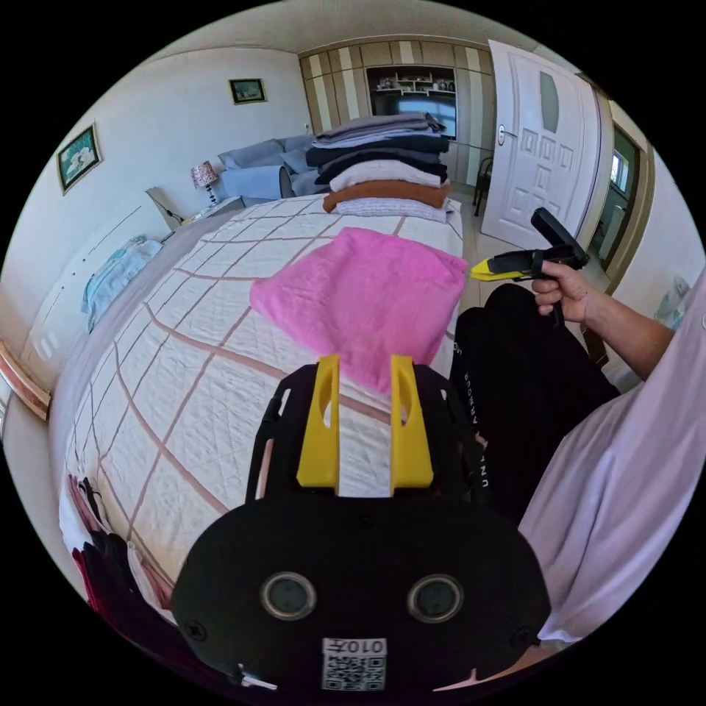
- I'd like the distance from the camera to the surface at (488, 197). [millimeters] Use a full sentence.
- The surface at (488, 197) has a depth from the camera of 1292 millimeters.
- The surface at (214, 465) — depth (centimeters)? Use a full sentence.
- In camera coordinates, the surface at (214, 465) has a depth of 20.1 centimeters.
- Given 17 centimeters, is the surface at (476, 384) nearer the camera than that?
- no
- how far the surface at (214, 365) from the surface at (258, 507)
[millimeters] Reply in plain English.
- Straight-line distance, the surface at (214, 365) to the surface at (258, 507): 312 millimeters.
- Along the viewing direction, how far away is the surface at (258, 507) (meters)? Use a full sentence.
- From where the picture was taken, the surface at (258, 507) is about 0.047 meters away.
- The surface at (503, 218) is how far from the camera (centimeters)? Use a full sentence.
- The distance from the camera to the surface at (503, 218) is 138.0 centimeters.
